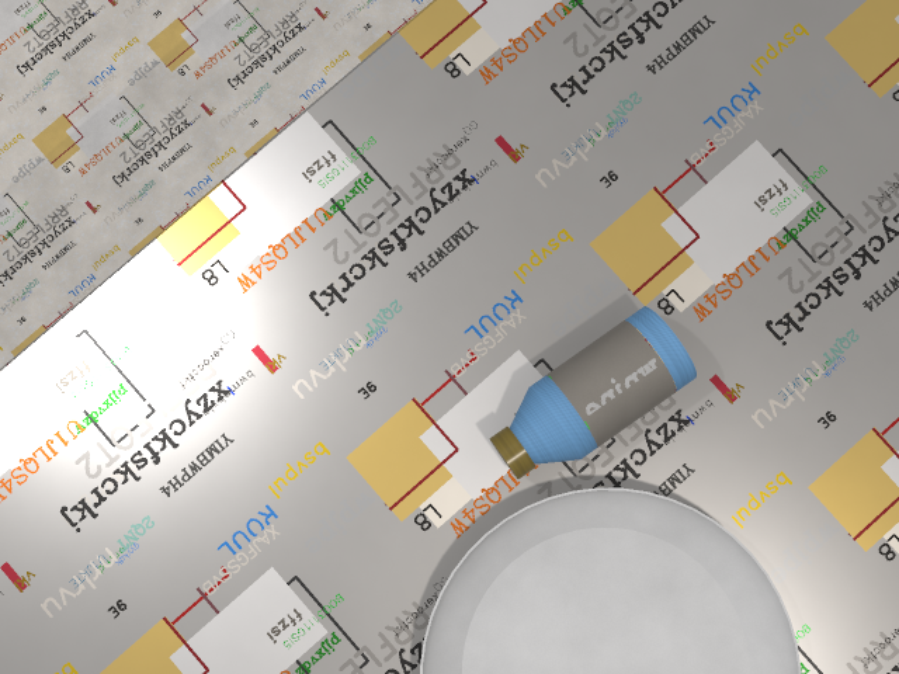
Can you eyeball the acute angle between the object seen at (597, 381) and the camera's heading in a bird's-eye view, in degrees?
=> 54 degrees.
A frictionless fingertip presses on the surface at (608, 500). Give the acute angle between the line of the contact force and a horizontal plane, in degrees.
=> 49 degrees.
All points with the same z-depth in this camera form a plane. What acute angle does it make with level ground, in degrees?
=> 5 degrees.
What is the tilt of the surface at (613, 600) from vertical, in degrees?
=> 90 degrees.
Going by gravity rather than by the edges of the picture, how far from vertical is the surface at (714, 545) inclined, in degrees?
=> 54 degrees.
